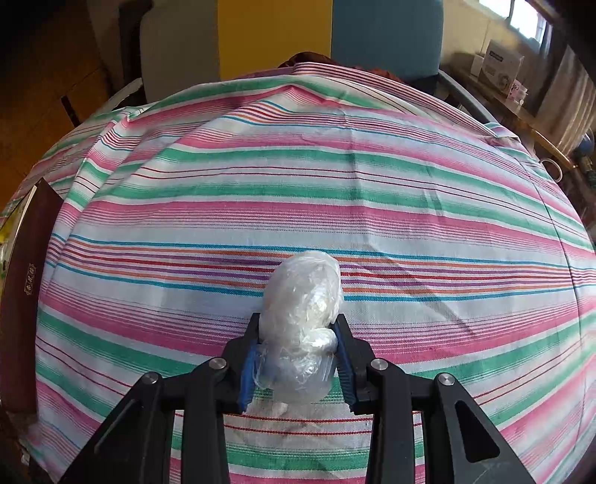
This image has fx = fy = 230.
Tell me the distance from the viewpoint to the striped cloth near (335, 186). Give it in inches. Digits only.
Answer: 6.7
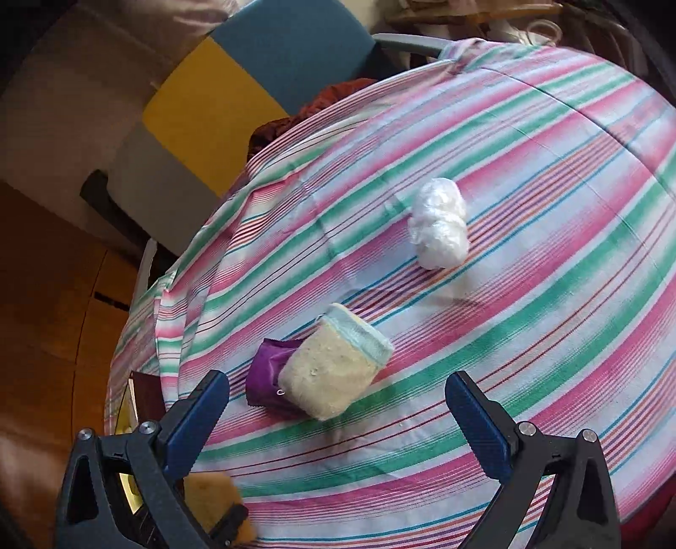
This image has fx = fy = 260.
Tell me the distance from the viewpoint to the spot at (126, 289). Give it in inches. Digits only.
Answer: 42.4
